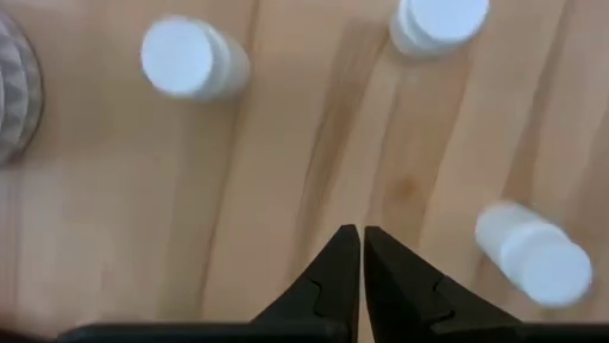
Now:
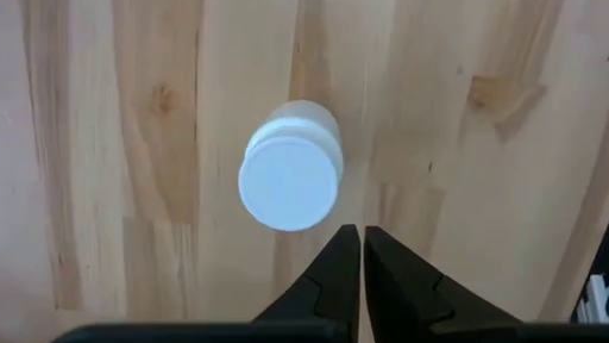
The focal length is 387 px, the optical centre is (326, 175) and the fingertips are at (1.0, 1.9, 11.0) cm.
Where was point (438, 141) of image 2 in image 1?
[604, 243]
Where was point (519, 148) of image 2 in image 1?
out of view
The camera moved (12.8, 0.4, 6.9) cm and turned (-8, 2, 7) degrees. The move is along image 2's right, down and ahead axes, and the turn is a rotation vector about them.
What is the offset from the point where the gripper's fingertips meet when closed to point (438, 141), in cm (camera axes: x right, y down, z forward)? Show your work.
In image 1: (604, 243)
Lens distortion: small
Without the rotation = (604, 243) rotated by (8, -2, -7) degrees = (585, 155)
Parallax in x = 585 − 438 = 147 px
Pixels from centre = 585 − 326 = 259 px
Depth = (focal length × move right − pixels from centre × move ahead) ÷ parallax = (387 × 12.8 − 259 × 6.9) ÷ 147 = (4953.6 − 1787.1) ÷ 147 = 3166.5 ÷ 147 = 21.5 cm
Right of the camera = (x − centre x) × depth ÷ focal length = (438 − 326) × 21.5 ÷ 387 = 6.2 cm
Down from the camera = (y − centre y) × depth ÷ focal length = (141 − 175) × 21.5 ÷ 387 = -1.9 cm
From the fingertips = (right, down, depth) − fingertips = (6.2, -1.9, 21.5) − (1.0, 1.9, 11.0) = (5.2, -3.8, 10.5) cm
If I closed now, would that point be between the fingertips? no
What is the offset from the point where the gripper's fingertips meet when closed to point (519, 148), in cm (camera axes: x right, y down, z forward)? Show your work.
In image 1: out of view, so can't triangulate
Depth ≈ 21.0 cm
Right of the camera = (x − centre x) × depth ÷ focal length = (519 − 326) × 21.0 ÷ 387 = 10.5 cm
Down from the camera = (y − centre y) × depth ÷ focal length = (148 − 175) × 21.0 ÷ 387 = -1.5 cm
From the fingertips = (right, down, depth) − fingertips = (10.5, -1.5, 21.0) − (1.0, 1.9, 11.0) = (9.5, -3.4, 10.0) cm
If I closed now, would that point be between the fingertips? no
